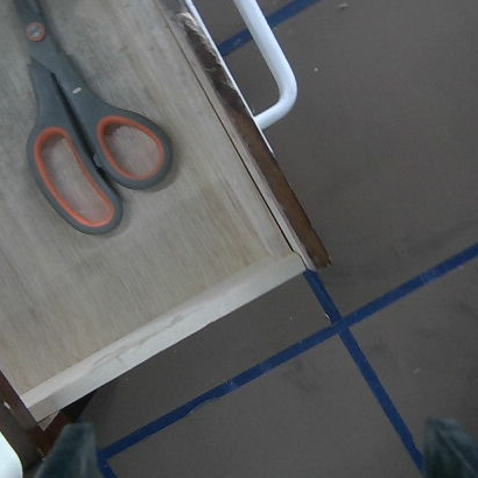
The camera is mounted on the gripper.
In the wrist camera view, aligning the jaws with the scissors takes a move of 3.0 in left and 3.9 in up.
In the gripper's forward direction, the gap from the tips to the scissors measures 6.5 in.
